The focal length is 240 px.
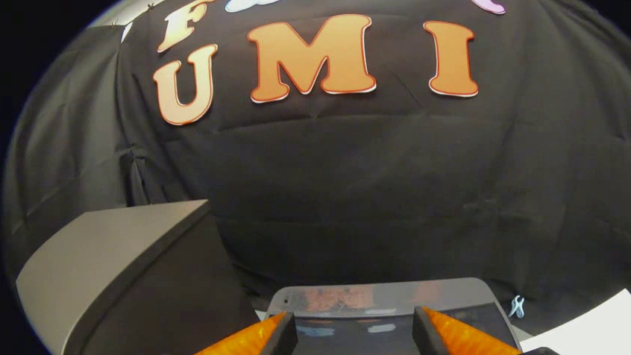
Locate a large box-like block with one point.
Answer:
(115, 269)

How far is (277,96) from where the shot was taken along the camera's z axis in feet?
2.234

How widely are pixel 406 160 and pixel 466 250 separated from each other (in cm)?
47.1

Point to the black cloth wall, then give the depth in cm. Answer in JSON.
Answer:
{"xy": [391, 187], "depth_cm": 70.8}

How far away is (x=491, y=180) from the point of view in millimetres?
635

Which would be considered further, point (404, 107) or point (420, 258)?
point (420, 258)

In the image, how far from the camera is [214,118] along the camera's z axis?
738mm

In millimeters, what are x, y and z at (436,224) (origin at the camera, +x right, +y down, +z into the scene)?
(403, 171, 717)

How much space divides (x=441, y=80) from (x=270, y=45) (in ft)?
1.723

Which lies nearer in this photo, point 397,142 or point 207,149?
point 397,142

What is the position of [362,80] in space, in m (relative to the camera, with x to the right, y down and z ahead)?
(0.121, -0.322, 0.628)

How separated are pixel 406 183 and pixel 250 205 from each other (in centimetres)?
53.1

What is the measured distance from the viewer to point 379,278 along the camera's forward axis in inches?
32.70

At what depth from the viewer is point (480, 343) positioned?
65mm

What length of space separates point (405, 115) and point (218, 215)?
0.769 metres

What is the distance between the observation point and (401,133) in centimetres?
65.5

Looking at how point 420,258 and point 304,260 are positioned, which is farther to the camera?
point 304,260

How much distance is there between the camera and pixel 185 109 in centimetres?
73.7

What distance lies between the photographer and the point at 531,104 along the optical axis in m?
0.519
